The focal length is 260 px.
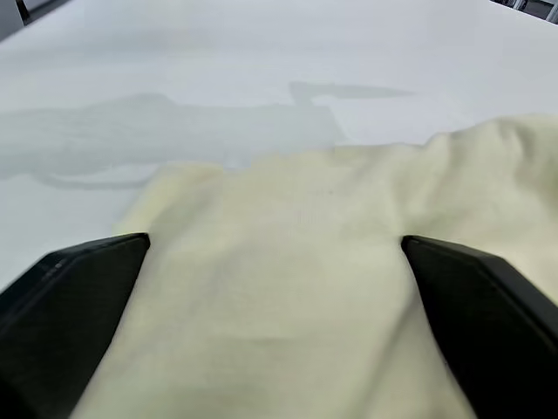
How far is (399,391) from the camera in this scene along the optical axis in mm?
69

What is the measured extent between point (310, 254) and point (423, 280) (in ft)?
0.113

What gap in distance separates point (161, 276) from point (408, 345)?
3.01 inches

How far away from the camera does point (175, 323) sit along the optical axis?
0.249 feet

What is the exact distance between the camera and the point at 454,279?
2.72 inches

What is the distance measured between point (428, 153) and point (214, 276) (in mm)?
104

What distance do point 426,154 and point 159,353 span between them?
0.125 metres

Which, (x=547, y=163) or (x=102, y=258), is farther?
(x=547, y=163)

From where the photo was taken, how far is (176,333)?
7.4 cm

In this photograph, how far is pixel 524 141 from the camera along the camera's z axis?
119 mm

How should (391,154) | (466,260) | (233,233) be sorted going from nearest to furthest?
(466,260), (233,233), (391,154)

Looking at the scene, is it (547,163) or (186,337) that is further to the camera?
(547,163)

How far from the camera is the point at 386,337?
7.4cm

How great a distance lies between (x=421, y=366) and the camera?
0.237 ft

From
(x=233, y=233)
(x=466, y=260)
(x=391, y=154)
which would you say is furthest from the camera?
(x=391, y=154)

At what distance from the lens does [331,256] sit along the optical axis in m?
0.082

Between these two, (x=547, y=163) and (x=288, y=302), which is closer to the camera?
(x=288, y=302)

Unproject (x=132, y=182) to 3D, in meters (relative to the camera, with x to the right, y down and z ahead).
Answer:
(-0.075, -0.021, 0.138)

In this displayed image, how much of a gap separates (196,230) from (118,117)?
0.442ft

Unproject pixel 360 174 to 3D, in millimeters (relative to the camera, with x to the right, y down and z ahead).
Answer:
(34, -21, 109)

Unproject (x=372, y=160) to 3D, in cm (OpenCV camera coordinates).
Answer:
(4.1, -2.8, 11.5)

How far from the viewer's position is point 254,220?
0.304ft

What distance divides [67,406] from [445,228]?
0.123m
